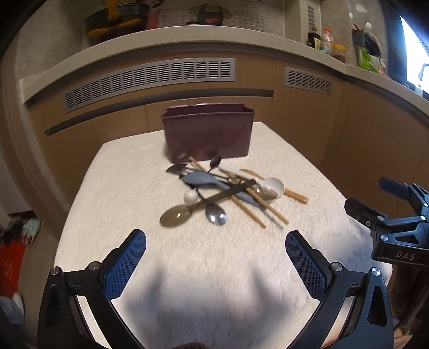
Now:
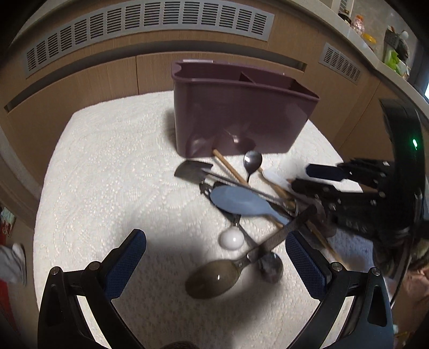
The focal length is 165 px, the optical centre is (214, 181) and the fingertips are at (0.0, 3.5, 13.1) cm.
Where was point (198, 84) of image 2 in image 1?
[176, 119]
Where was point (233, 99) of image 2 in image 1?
[199, 124]
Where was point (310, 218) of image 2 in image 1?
[249, 186]
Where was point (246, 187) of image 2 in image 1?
[205, 172]
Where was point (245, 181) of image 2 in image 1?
[206, 170]
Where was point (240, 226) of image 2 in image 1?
[198, 191]
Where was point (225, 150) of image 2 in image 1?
[199, 157]
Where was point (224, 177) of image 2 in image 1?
[193, 168]
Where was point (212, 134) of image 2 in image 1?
[187, 147]
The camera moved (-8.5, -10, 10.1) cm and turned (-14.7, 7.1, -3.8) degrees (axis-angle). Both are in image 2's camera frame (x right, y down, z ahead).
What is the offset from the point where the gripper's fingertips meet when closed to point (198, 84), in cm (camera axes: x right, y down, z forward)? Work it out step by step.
Match in image 1: (176, 119)
Lens distortion: too large to triangulate
Estimated depth ≈ 12.7 cm
Right of the camera ≈ -1.4 cm
Down from the camera ≈ -8.5 cm
Offset = (right, down, depth) - fingertips = (-1.4, -8.5, 12.7) - (0.0, 3.5, 13.1) = (-1.4, -12.0, -0.4) cm
Is that point where the fingertips would close? no
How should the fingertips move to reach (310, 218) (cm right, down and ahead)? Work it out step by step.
Match in image 1: (249, 186)
Lens distortion: too large to triangulate
Estimated depth ≈ 16.6 cm
Right of the camera ≈ 11.1 cm
Down from the camera ≈ 4.3 cm
Offset = (right, down, depth) - fingertips = (11.1, 4.3, 16.6) - (0.0, 3.5, 13.1) = (11.1, 0.8, 3.5) cm
Is that point where the fingertips would close? no
